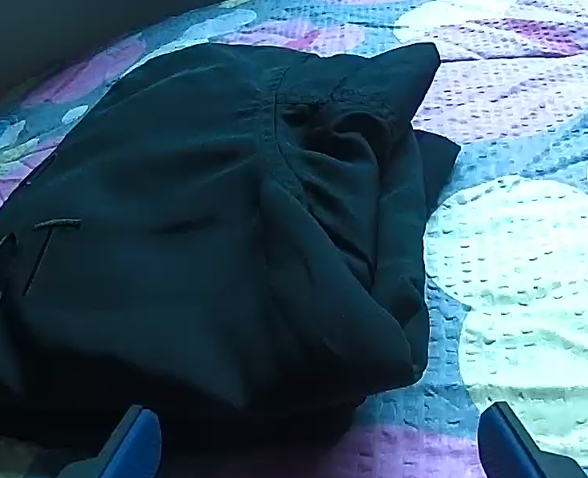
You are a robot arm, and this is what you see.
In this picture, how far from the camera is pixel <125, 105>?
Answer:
11 inches
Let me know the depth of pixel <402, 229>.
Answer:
7 inches
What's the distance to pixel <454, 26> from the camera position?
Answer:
15 inches
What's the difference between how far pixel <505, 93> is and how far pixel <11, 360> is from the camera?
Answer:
5 inches
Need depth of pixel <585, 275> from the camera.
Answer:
8 inches
